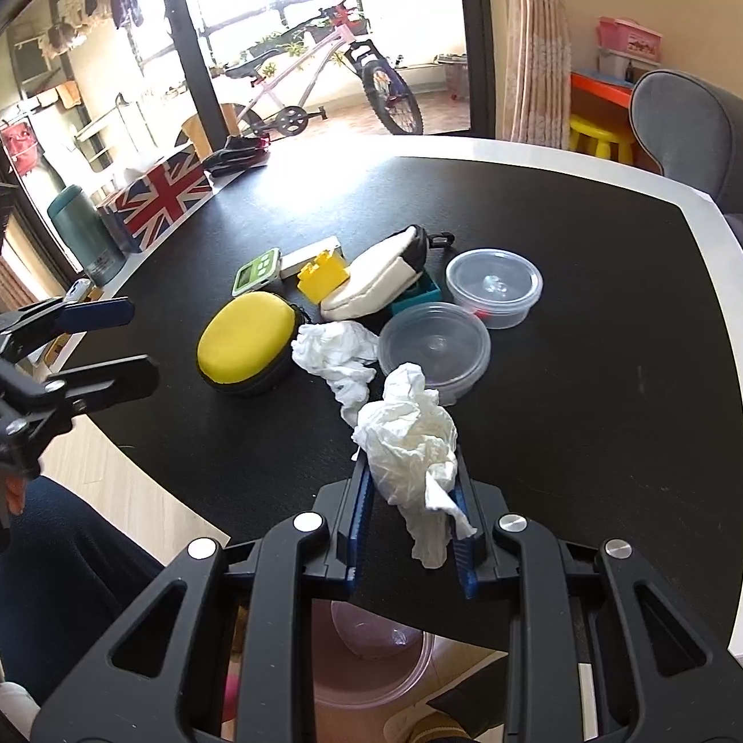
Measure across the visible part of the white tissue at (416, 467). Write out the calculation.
Actual size ≈ 2.7 cm
Opposite edges: (376, 488), (454, 449)
Size in the image = √((454 - 376)² + (488 - 449)²) = 87 px
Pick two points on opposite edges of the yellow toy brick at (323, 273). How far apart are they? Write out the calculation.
Actual size ≈ 3.5 cm
Opposite edges: (302, 291), (342, 258)
Size in the image = √((342 - 302)² + (291 - 258)²) = 52 px
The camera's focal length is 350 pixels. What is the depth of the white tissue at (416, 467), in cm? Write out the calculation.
Distance = focal length · actual size / size in the image = 350 · 2.7 / 87 = 10.9 cm
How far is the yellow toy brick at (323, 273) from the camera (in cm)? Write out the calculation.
Distance = focal length · actual size / size in the image = 350 · 3.5 / 52 = 23.6 cm
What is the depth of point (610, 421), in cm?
17.2
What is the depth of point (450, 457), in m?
0.103
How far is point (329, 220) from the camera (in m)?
0.322
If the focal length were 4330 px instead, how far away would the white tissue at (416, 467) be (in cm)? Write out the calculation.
Distance = focal length · actual size / size in the image = 4330 · 2.7 / 87 = 134.4 cm
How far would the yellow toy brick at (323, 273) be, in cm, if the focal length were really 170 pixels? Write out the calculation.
Distance = focal length · actual size / size in the image = 170 · 3.5 / 52 = 11.4 cm
